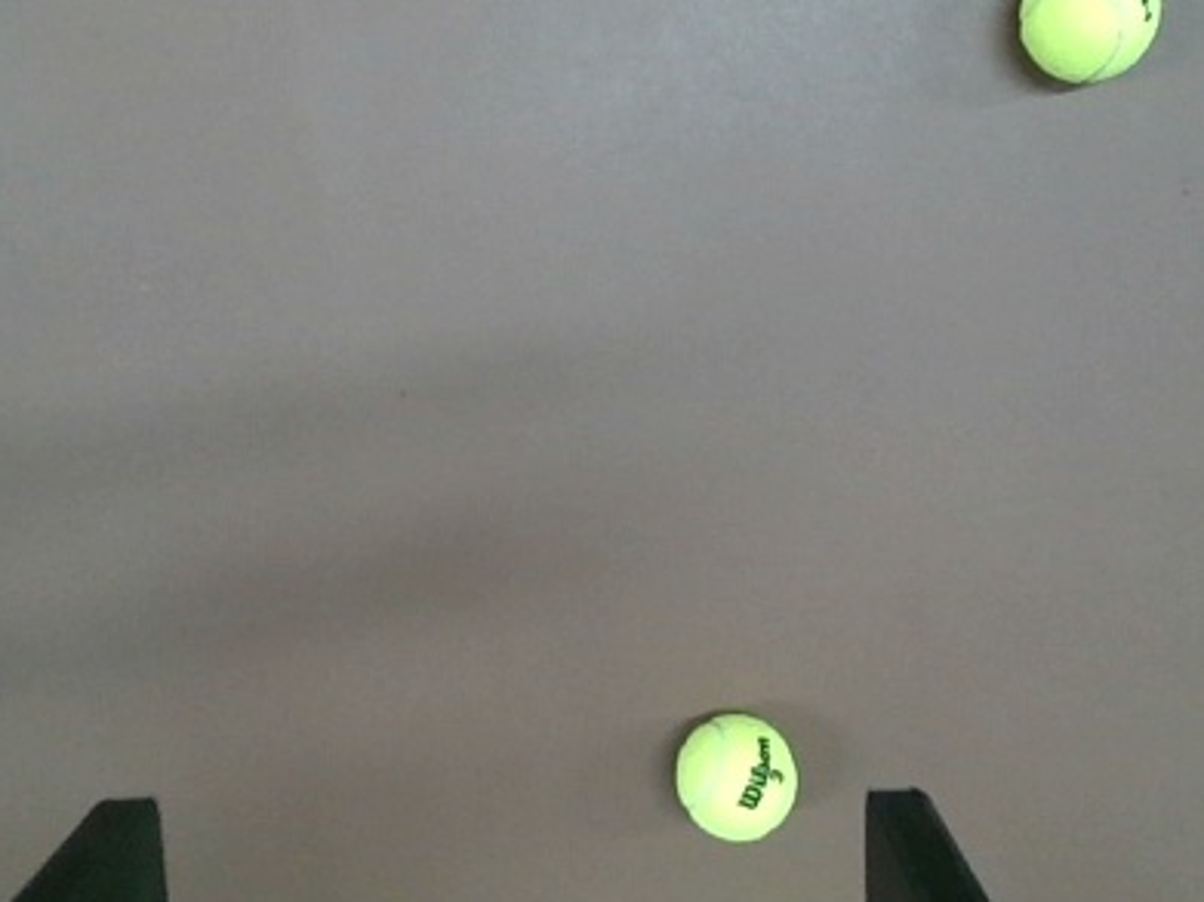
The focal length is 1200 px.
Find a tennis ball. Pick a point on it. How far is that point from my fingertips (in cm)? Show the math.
Where the fingertips would meet: at (516, 811), depth ≈ 16.4 cm
Tennis ball: at (1091, 10), depth ≈ 58.6 cm
Forward = object depth − fingertip depth = 58.6 − 16.4 = 42.2 cm
Right of the fingertips ≈ 25.7 cm
Down from the fingertips ≈ -24.1 cm
Straight-line distance = √(forward² + right² + down²) = √(42.2² + 25.7² + (-24.1)²) = 55.0 cm
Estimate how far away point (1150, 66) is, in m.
0.644
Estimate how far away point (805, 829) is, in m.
0.726
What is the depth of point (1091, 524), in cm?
69.2
